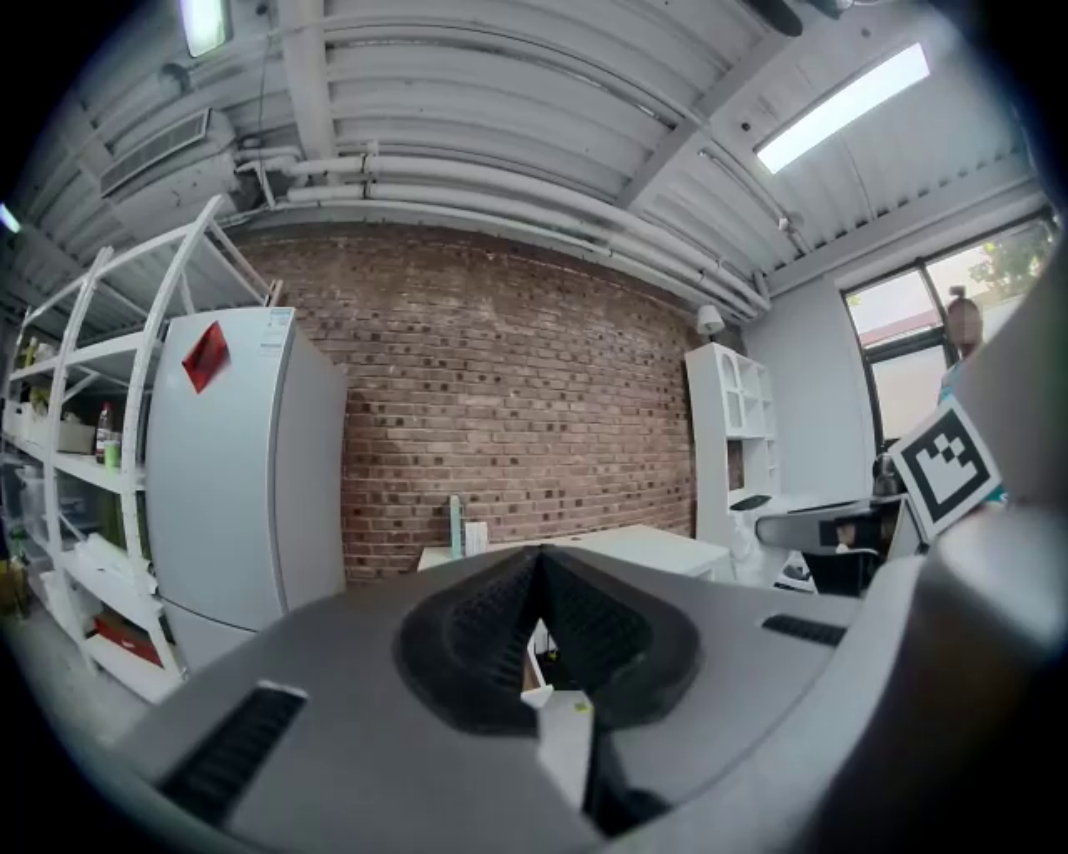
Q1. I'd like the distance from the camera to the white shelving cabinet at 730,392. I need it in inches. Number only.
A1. 57.6

